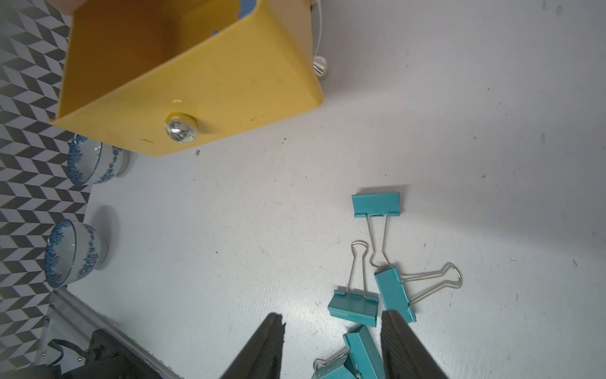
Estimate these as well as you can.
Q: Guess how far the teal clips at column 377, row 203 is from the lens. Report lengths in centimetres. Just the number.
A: 22.4
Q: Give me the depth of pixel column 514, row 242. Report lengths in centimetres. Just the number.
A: 18.7
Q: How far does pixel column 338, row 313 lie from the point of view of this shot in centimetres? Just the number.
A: 21.5
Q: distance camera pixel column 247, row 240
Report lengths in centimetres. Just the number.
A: 28.9
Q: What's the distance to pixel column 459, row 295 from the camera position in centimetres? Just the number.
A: 19.6
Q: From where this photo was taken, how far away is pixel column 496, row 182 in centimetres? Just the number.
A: 19.7
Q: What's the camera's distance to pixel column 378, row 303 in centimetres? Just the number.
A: 21.9
